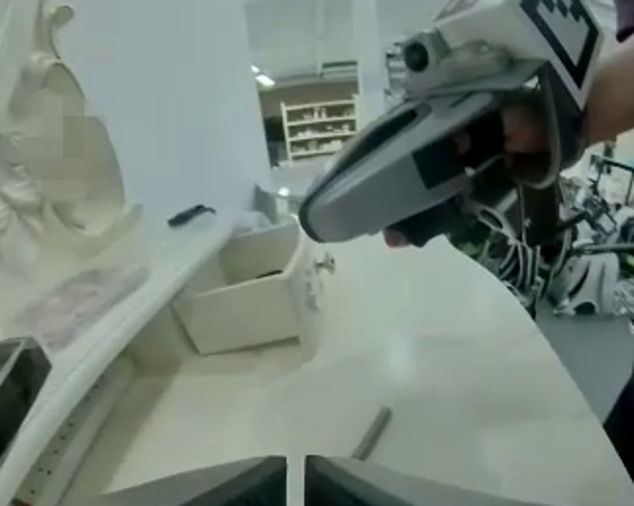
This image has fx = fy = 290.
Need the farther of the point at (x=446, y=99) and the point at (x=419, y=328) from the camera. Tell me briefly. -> The more distant is the point at (x=419, y=328).
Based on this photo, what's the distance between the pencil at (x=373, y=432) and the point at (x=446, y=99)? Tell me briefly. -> Straight line: 7.7 inches.
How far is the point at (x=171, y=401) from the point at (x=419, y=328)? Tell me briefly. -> 8.6 inches
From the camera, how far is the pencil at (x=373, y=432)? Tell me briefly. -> Close to 6.3 inches.
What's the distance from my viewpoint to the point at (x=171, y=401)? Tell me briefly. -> Around 7.7 inches.
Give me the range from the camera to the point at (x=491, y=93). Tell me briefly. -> About 4.9 inches from the camera.
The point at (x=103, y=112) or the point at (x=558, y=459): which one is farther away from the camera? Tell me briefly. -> The point at (x=103, y=112) is further.
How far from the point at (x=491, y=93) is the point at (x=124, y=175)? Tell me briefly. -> roughly 16.8 inches
